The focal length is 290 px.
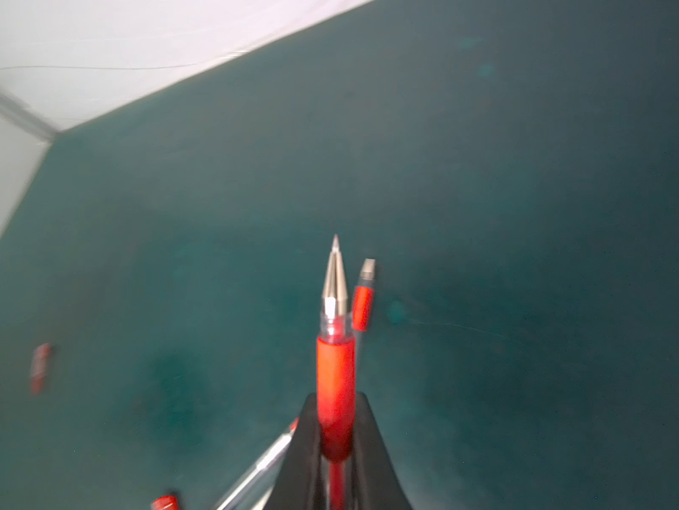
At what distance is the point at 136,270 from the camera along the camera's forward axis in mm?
333

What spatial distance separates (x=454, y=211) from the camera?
0.223m

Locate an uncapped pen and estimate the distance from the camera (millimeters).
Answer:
(335, 353), 75 millimeters

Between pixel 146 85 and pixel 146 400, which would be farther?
pixel 146 85

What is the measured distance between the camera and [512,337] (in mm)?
180

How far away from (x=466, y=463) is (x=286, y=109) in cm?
35.6

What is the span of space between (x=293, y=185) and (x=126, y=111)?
1.529ft

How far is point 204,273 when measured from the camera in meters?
0.292

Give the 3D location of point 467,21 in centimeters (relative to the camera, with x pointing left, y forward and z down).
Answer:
(-13.1, 29.4, -22.4)

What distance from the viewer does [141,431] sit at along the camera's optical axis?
9.79 inches

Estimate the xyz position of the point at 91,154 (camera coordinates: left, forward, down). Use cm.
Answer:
(45.7, 50.8, -17.3)

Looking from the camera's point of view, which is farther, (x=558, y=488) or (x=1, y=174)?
(x=1, y=174)

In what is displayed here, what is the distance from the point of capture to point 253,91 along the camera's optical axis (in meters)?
0.387

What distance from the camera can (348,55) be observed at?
342 mm

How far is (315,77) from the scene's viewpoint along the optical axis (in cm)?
34.8

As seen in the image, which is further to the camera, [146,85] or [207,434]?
[146,85]

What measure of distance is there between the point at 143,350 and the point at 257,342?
5.39 inches

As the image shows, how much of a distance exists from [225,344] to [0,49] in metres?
0.664
